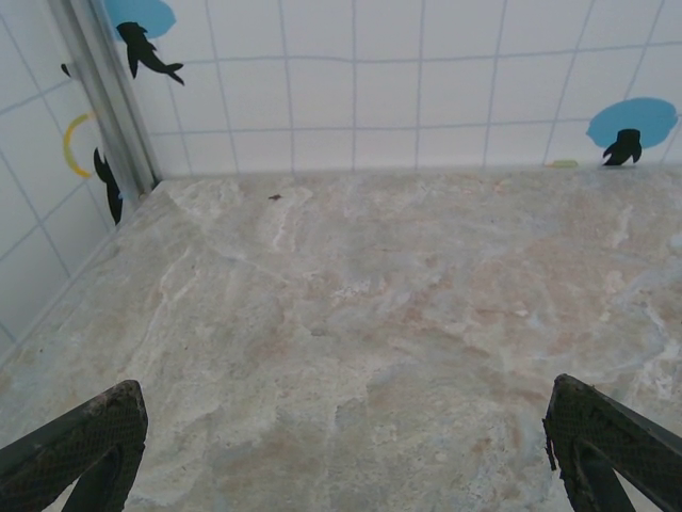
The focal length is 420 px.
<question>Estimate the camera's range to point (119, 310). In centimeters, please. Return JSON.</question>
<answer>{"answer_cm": 32.0}</answer>
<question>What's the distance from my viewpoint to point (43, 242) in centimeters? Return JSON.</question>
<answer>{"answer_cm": 39.0}</answer>
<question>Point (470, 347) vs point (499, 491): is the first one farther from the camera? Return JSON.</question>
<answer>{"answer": true}</answer>
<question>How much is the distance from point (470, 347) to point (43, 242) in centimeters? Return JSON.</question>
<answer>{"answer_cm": 39.1}</answer>
